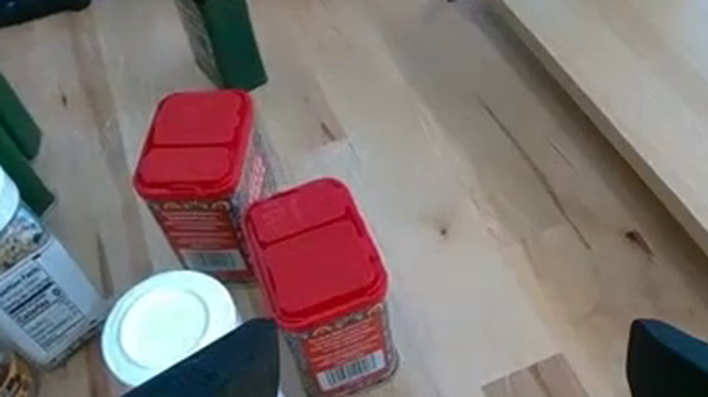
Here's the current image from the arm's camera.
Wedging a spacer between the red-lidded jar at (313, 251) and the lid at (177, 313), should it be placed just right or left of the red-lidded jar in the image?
left

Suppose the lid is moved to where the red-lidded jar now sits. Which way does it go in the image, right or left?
right

